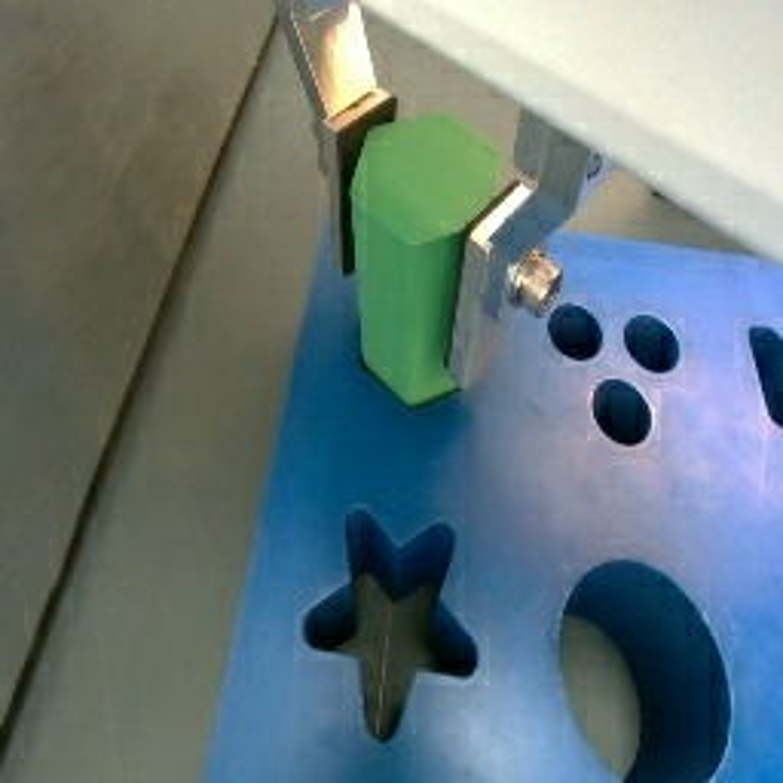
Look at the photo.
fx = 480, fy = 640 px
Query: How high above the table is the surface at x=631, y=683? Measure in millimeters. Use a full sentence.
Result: Relative to the table, the height of the surface at x=631, y=683 is 0 millimetres.
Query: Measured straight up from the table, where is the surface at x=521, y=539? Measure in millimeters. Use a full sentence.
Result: Measured up from the table, the surface at x=521, y=539 is at 49 millimetres.
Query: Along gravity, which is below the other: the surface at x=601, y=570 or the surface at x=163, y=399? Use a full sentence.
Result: The one that's lower is the surface at x=163, y=399.
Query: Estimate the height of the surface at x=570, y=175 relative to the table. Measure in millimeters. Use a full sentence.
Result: Measured up from the table, the surface at x=570, y=175 is at 113 millimetres.
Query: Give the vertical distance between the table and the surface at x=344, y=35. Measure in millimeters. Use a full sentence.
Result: Measured up from the table, the surface at x=344, y=35 is at 110 millimetres.
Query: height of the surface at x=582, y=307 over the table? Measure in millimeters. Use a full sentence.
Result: The surface at x=582, y=307 is 49 millimetres above the table.
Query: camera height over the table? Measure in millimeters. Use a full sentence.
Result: The camera is 181 millimetres above the table.
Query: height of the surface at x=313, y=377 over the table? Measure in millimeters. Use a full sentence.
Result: Relative to the table, the height of the surface at x=313, y=377 is 48 millimetres.
